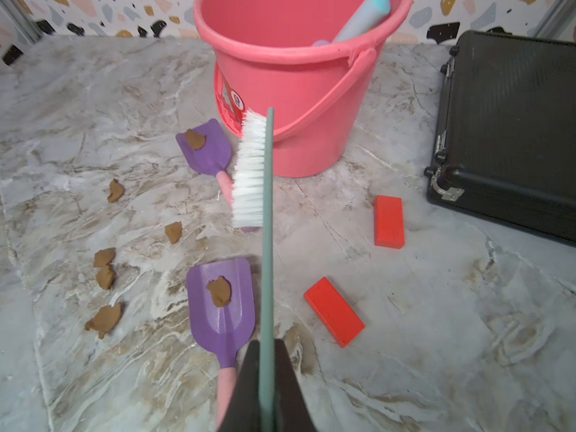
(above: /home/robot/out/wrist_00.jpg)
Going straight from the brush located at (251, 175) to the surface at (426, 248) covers 26.1 centimetres.
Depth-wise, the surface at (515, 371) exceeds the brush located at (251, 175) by 12.4 centimetres.
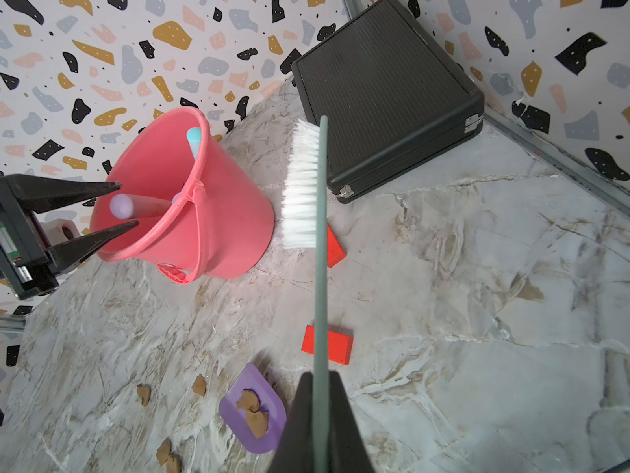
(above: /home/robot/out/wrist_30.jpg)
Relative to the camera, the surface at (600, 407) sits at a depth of 21.0 centimetres.
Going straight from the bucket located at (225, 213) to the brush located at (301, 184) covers 24.3 centimetres.
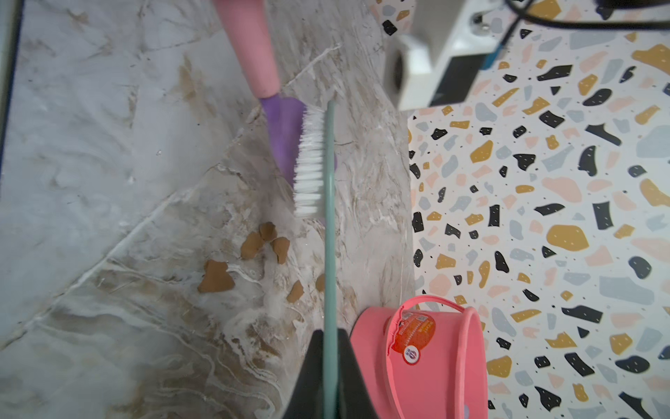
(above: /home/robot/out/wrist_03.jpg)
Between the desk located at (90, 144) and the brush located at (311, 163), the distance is 17.7 centimetres.
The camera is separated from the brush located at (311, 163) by 12.3 centimetres.
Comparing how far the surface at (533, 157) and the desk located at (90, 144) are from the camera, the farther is the surface at (533, 157).
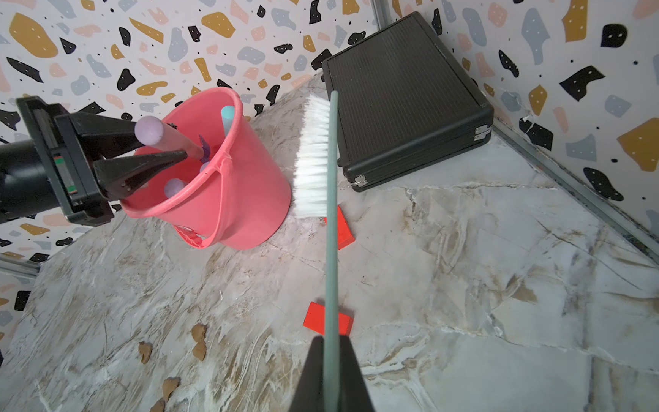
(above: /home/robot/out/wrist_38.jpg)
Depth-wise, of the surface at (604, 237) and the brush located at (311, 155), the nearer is the brush located at (311, 155).
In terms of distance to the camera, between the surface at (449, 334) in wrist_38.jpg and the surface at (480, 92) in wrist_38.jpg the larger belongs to the surface at (480, 92) in wrist_38.jpg.
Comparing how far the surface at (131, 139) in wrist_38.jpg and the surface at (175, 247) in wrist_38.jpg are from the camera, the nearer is the surface at (131, 139) in wrist_38.jpg.
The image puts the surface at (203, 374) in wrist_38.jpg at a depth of 37.3 centimetres.
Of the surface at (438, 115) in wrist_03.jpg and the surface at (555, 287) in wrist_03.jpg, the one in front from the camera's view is the surface at (555, 287) in wrist_03.jpg.
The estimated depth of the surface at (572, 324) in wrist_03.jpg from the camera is 50.2 centimetres.
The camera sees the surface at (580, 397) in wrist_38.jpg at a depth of 21.9 centimetres.
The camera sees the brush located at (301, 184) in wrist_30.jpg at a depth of 12.3 centimetres.
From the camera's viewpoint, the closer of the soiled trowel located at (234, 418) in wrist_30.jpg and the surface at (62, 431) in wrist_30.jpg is the soiled trowel located at (234, 418) in wrist_30.jpg.
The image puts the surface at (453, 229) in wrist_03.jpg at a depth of 65.5 centimetres.
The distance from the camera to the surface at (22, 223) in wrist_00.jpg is 31.7 centimetres.
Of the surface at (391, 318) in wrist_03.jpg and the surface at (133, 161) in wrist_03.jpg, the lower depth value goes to the surface at (133, 161) in wrist_03.jpg.
